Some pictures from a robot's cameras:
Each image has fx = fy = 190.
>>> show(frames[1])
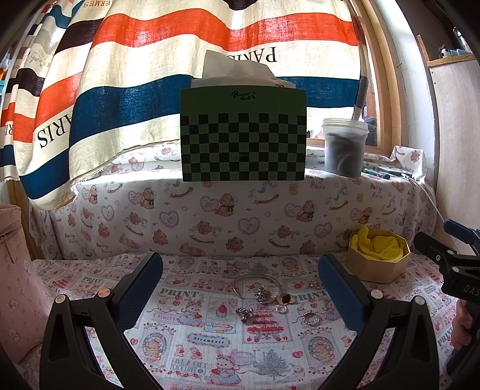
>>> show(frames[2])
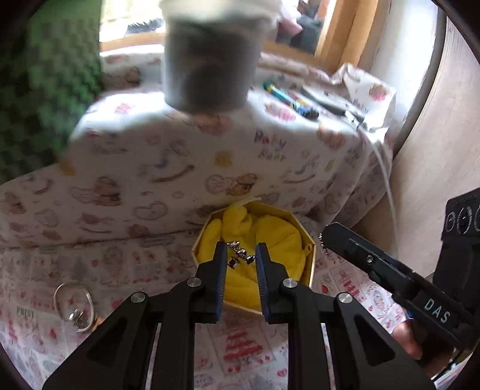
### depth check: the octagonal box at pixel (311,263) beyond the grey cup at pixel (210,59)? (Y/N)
Y

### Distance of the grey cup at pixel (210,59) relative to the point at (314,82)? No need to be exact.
Looks like 197 millimetres.

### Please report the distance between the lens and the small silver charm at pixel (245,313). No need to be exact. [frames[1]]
The camera is 188 millimetres from the small silver charm at pixel (245,313).

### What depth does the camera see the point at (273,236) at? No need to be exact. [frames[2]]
It's 201 millimetres away.

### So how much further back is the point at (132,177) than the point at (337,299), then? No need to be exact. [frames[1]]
About 213 millimetres.

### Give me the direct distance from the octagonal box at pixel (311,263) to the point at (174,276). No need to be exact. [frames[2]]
It's about 143 millimetres.

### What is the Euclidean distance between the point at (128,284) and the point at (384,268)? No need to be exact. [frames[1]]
It comes to 300 millimetres.

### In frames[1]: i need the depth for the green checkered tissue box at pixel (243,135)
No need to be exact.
I'd say 228 millimetres.

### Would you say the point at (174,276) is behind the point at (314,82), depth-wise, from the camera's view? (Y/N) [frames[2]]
N

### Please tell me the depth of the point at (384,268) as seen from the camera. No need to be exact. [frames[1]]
Depth: 194 millimetres.

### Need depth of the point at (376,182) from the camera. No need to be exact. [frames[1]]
Looks like 270 millimetres.

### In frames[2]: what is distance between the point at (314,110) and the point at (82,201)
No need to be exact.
About 241 millimetres.

